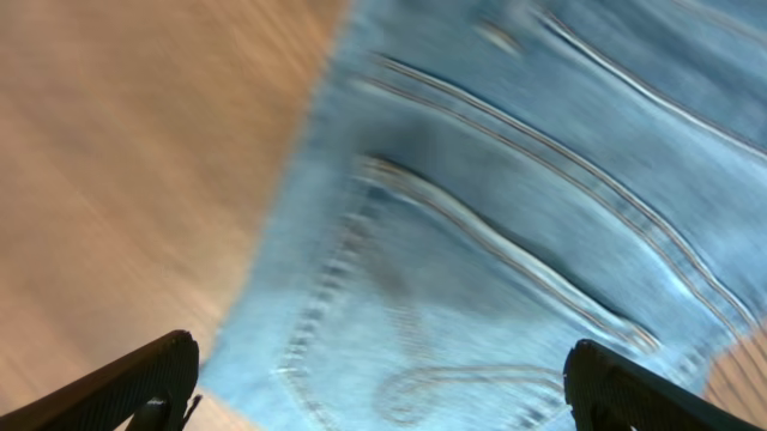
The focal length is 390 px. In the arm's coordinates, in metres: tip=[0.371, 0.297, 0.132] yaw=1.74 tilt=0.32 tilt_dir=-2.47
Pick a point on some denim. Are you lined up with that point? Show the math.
Denim: at (507, 131)
Going straight down, the gripper lands at: (416, 245)
Gap right in the image ≈ 0.042 m
Gap up in the image ≈ 0.059 m
Image right, in the arm's axes = (cos(yaw), sin(yaw)) = (cos(1.74), sin(1.74)) = (-0.168, 0.986)
Image up, in the arm's axes = (-sin(yaw), cos(yaw)) = (-0.986, -0.168)
Move = gap right × image right + gap up × image up = 0.042 × (-0.168, 0.986) + 0.059 × (-0.986, -0.168) = (-0.065, 0.032) m
Goal = tip + move = (0.371, 0.297) + (-0.065, 0.032) = (0.306, 0.329) m
Distance to move = √((-0.065)² + 0.032²) = 0.072 m
Lined up (within 0.02 m)? 0.072 ≥ 0.02, so no
